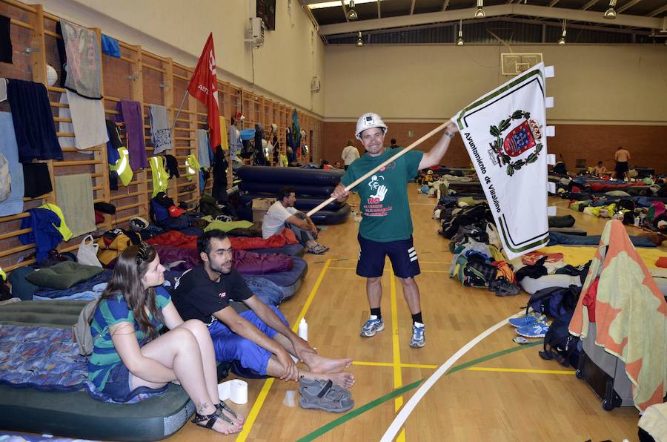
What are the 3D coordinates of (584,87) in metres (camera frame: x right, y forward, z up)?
(11.64, 23.95, 6.17)

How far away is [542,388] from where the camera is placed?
369 centimetres

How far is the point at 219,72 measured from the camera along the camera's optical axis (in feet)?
34.2

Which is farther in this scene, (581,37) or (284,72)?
(581,37)

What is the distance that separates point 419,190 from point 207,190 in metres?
9.62

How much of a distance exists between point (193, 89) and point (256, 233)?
2.44 m

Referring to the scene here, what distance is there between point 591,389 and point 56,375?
3549 mm

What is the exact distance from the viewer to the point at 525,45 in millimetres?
23734

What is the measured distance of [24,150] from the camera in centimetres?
488

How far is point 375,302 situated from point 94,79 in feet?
13.6

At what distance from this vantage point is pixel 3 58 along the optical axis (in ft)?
14.9

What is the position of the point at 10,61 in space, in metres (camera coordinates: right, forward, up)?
(-2.91, 4.64, 1.43)

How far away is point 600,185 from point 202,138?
1167cm

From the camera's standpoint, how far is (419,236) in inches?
386

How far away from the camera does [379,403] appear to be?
3449 mm

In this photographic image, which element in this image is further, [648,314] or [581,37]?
[581,37]

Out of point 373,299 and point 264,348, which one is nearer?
point 264,348

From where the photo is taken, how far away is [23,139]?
4.87 meters

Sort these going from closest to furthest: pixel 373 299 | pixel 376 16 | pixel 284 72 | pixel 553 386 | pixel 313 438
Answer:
1. pixel 313 438
2. pixel 553 386
3. pixel 373 299
4. pixel 284 72
5. pixel 376 16

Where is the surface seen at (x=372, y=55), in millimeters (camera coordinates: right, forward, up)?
(1857, 24641, 7905)

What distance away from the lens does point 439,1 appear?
21016 millimetres

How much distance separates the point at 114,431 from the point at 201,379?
546mm

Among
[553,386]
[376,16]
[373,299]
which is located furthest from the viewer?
[376,16]
